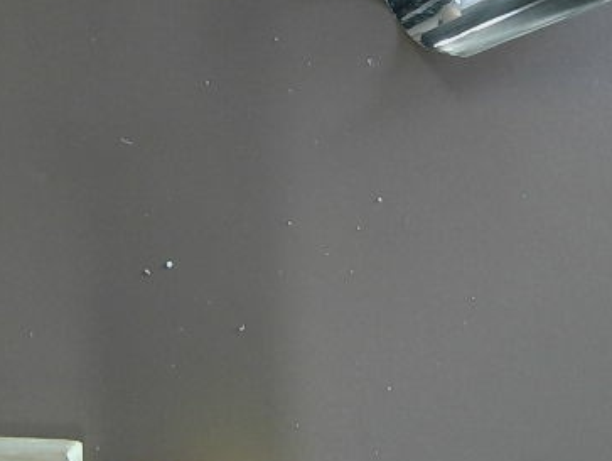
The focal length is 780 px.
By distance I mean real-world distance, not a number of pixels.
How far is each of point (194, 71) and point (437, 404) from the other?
0.620 ft

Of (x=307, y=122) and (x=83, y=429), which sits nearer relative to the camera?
(x=307, y=122)

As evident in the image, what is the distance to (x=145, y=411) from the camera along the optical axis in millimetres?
376

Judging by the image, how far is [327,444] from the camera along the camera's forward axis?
37.1cm

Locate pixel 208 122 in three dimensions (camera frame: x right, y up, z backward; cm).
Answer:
(-4.5, 5.0, -35.8)

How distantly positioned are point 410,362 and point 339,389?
0.04 metres

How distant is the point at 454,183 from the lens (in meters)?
0.35

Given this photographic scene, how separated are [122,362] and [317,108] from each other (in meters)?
0.15

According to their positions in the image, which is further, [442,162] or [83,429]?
[83,429]

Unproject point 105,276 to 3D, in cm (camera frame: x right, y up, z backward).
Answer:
(-9.4, -2.1, -37.0)

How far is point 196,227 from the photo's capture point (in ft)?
1.19

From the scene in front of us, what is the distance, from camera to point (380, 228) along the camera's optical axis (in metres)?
0.36

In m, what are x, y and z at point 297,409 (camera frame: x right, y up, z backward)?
(-0.004, -0.082, -0.370)

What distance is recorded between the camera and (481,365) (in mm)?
361

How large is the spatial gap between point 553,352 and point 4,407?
10.16 inches

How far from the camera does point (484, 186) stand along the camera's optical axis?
351 millimetres

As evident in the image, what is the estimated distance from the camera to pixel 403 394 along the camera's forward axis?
0.36 meters

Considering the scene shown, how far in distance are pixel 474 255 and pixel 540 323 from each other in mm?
42

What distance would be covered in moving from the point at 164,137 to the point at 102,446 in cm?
14.9

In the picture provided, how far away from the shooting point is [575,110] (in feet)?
1.13
